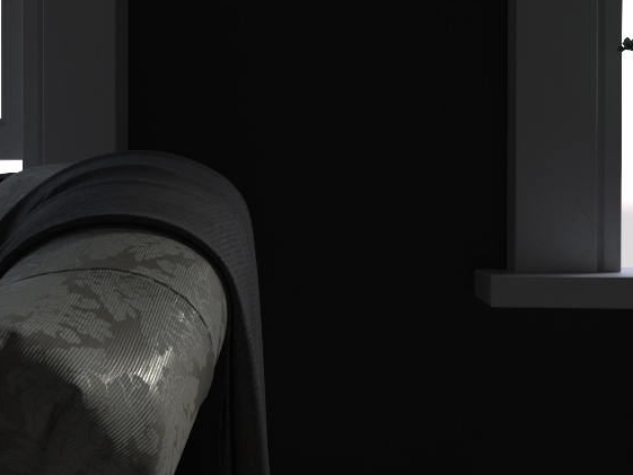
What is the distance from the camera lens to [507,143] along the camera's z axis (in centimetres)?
246

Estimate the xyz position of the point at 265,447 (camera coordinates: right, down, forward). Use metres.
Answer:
(-0.06, 0.25, 1.18)

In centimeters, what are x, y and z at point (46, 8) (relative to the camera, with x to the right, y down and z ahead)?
(-65, -55, 236)

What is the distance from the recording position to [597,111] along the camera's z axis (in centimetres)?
236

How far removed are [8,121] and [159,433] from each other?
1785 mm

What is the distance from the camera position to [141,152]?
1.49m

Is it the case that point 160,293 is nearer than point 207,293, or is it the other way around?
point 160,293

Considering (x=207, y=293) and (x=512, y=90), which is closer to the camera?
(x=207, y=293)

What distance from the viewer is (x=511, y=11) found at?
2.38 meters

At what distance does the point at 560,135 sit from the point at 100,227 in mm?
1426

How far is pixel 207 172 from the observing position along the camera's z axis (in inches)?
58.7

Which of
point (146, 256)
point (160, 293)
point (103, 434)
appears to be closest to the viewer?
point (103, 434)

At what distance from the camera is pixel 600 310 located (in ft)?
8.06

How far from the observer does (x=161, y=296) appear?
1.00 m

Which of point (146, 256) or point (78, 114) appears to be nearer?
point (146, 256)

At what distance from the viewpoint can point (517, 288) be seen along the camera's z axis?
7.11 ft

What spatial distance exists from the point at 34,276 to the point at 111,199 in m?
0.23

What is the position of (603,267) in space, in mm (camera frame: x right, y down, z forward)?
(653, 70, 2351)

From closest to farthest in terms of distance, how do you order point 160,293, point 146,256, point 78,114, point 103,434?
point 103,434
point 160,293
point 146,256
point 78,114

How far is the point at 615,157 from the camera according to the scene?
92.1 inches

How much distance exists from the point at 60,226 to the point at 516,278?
1238mm

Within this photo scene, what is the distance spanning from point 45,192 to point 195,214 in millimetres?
359

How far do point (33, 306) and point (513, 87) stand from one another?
1670 mm
